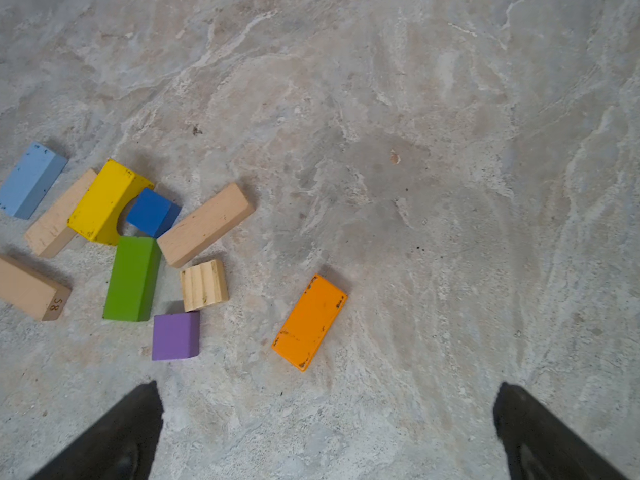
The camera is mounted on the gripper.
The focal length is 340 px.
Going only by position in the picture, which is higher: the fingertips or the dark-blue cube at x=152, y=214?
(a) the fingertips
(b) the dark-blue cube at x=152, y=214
(b) the dark-blue cube at x=152, y=214
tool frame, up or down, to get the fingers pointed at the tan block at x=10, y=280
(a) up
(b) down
(b) down
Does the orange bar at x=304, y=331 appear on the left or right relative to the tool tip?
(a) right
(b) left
(b) left
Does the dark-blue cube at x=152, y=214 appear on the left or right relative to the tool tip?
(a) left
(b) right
(a) left
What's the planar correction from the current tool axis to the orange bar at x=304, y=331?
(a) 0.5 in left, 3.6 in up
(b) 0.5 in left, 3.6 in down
(b) 0.5 in left, 3.6 in down
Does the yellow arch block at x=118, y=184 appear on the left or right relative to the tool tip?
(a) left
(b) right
(a) left
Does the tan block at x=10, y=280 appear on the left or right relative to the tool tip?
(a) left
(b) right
(a) left
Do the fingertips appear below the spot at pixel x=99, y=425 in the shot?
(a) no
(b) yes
(a) no
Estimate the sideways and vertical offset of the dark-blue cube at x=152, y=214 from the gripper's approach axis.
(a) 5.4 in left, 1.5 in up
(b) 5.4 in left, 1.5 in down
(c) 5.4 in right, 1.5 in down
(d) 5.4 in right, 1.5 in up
(b) 5.4 in left, 1.5 in down
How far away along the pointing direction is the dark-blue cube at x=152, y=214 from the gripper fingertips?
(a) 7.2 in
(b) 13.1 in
(a) 7.2 in
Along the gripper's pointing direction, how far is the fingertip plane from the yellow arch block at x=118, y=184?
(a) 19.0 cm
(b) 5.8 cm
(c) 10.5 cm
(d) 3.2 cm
(a) 19.0 cm
